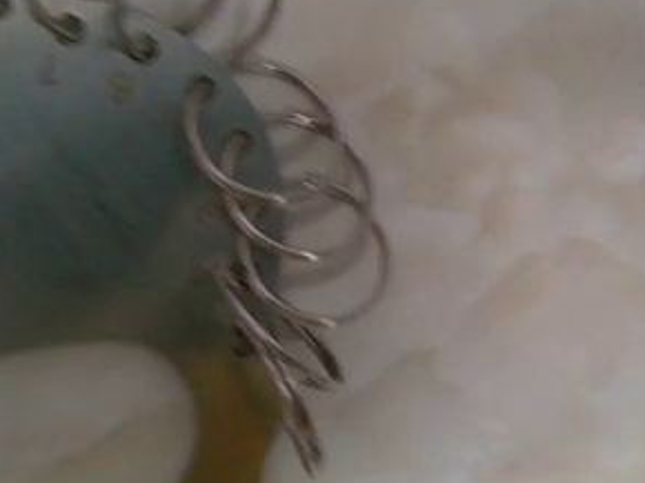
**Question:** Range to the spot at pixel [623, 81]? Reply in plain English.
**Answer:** The depth is 0.148 m.

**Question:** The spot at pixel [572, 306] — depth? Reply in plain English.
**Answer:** Approximately 0.144 m.

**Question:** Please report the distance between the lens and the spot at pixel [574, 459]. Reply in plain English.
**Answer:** Somewhere near 0.144 m.

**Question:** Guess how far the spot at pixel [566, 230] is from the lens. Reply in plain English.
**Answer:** Depth: 0.144 m.

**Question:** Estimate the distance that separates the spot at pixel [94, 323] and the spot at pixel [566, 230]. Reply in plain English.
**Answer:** Around 0.076 m, point to point.

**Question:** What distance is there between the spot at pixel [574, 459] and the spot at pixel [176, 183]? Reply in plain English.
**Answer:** 0.079 m or so.

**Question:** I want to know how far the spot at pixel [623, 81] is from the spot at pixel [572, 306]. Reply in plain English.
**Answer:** Roughly 0.040 m in a straight line.

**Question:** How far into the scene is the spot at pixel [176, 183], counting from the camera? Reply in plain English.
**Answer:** Somewhere near 0.125 m.

